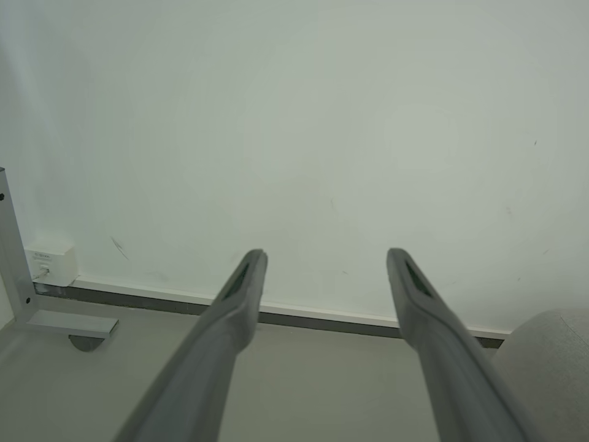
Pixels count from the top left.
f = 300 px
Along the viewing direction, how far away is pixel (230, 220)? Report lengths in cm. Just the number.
69.2

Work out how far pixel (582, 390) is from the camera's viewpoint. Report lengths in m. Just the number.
0.404

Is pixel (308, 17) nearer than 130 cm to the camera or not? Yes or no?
yes

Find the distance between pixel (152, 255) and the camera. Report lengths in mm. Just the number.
733

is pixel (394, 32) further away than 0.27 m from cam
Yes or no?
yes

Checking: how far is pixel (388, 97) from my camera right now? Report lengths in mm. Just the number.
578

